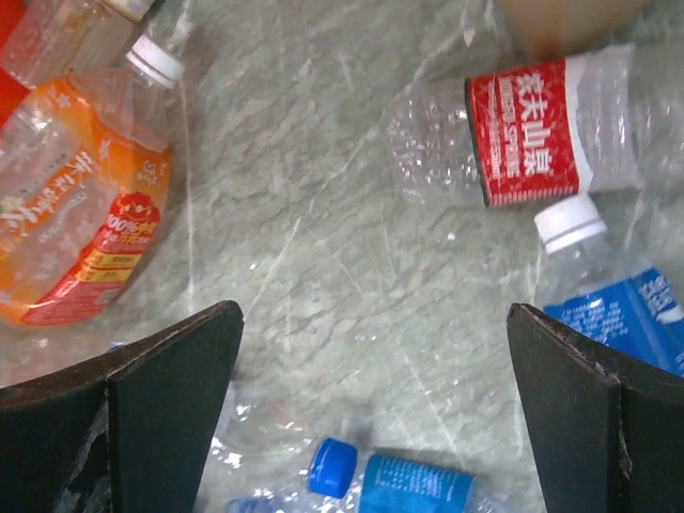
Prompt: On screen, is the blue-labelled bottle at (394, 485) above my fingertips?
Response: no

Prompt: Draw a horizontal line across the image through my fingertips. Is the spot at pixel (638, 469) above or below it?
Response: below

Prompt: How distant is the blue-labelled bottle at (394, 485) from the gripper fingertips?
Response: 16 centimetres

